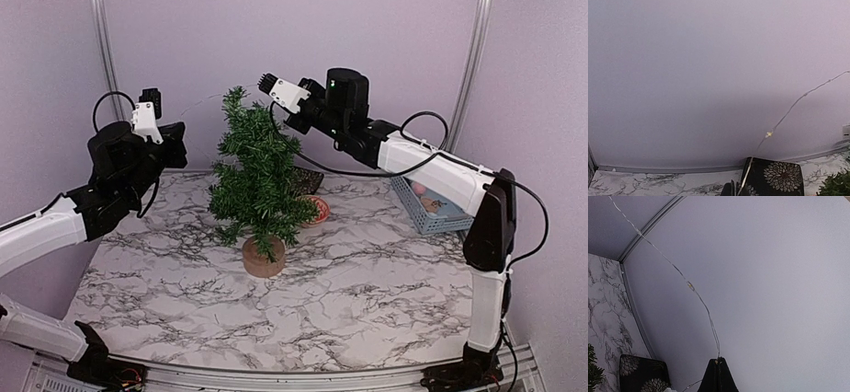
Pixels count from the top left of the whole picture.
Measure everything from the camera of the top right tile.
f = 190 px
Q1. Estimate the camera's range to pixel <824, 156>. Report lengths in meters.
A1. 0.652 meters, roughly.

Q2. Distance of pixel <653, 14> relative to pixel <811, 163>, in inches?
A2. Approximately 28.2 inches.

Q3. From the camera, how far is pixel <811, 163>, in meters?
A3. It's 0.621 meters away.

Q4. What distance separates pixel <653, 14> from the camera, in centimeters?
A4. About 41.3 centimeters from the camera.

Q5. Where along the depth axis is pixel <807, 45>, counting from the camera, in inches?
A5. I'd say 19.7 inches.

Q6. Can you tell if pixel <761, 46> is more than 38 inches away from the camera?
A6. nope

